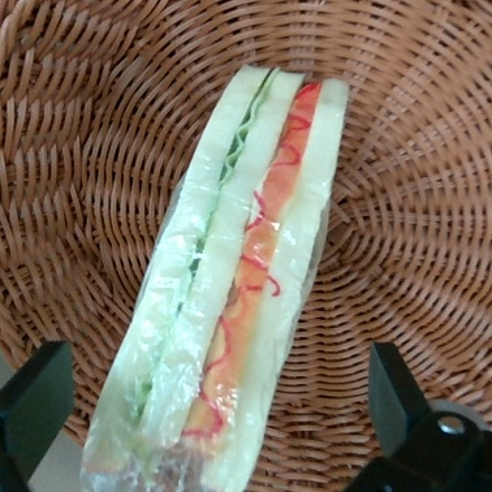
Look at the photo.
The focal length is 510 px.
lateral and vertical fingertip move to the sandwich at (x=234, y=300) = right 0.1 inches, then up 0.8 inches
